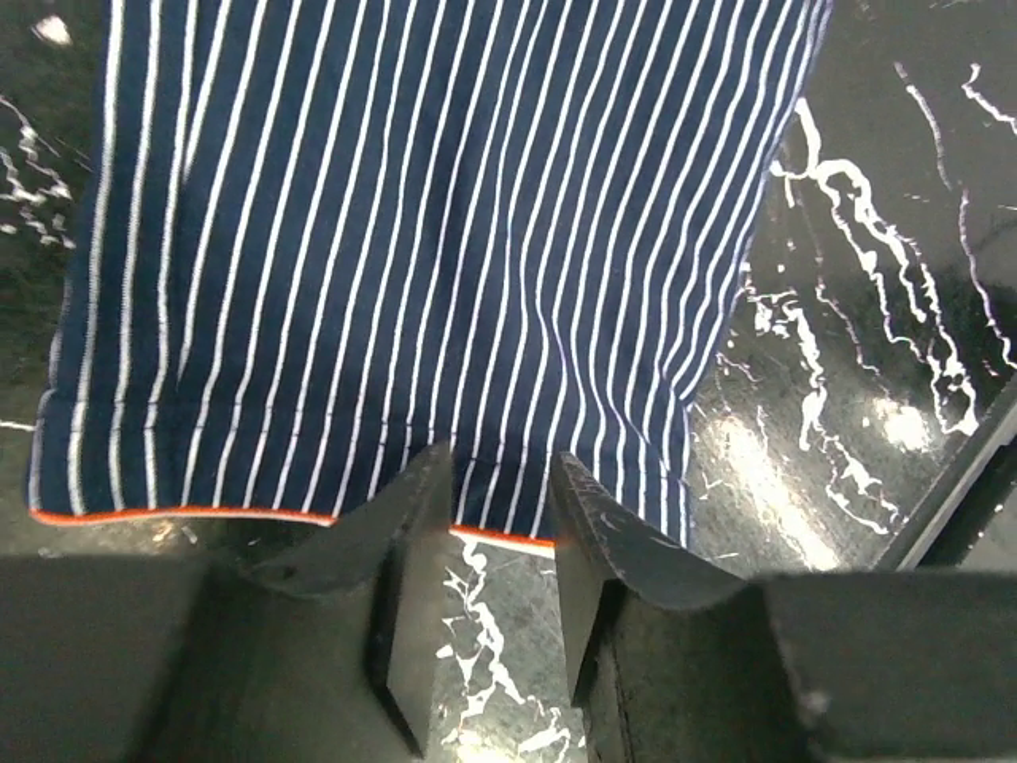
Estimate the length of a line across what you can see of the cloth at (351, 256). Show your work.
Physical size ~ 16.1 cm
Opposite edges: (78, 247), (737, 271)
Size in pixels = sqrt((737 - 78)**2 + (271 - 247)**2) = 659 px
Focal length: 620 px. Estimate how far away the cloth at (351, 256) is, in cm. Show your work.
Distance from the camera = focal length * physical size / size in pixels = 620 * 16.1 / 659 = 15.1 cm
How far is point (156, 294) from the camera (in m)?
0.123
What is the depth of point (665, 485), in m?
0.173
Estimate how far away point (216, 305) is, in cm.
13.0
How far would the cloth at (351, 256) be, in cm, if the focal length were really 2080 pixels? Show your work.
Distance from the camera = focal length * physical size / size in pixels = 2080 * 16.1 / 659 = 50.8 cm
